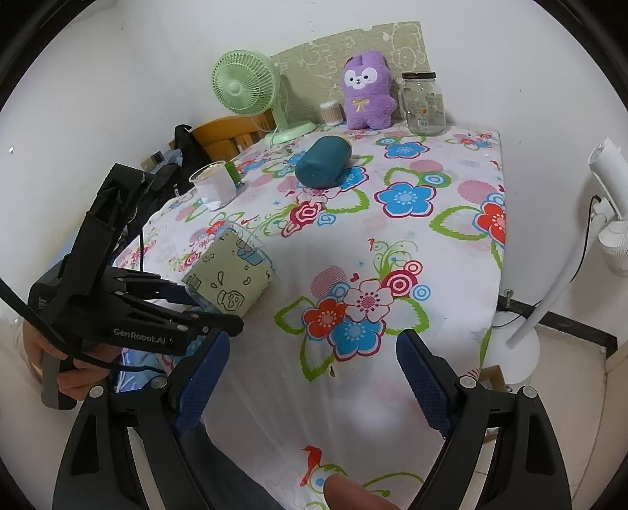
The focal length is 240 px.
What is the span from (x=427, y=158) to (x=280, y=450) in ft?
1.423

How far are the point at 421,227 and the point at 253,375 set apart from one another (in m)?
0.219

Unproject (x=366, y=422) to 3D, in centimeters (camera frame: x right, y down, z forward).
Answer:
(3.5, 10.1, 13.1)

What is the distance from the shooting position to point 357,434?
0.127 metres

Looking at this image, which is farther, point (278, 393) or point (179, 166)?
point (179, 166)

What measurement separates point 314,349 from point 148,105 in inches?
71.75

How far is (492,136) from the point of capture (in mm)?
359

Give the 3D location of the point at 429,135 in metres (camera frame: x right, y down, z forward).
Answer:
(0.248, -0.279, 0.410)

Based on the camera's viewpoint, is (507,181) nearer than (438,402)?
No

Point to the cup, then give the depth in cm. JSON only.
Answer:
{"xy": [230, 276], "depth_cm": 20.0}

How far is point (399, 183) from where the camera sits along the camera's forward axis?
0.309m

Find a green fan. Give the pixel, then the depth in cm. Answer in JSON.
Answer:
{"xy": [252, 94], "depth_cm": 50.6}

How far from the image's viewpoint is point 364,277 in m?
0.216

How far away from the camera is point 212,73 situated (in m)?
0.485

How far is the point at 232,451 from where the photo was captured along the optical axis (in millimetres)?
136

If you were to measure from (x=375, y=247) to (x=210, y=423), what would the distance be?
0.224m

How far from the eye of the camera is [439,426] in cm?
6.2

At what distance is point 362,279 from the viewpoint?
0.706 feet
